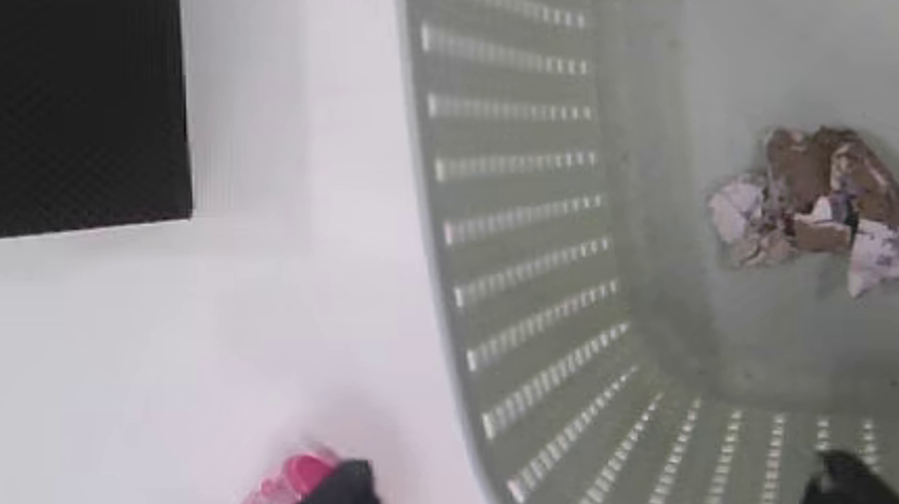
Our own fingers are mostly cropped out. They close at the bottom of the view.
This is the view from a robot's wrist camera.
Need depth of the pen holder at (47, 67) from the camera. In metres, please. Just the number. 0.235
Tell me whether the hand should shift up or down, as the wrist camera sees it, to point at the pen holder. up
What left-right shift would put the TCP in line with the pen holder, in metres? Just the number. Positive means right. -0.119
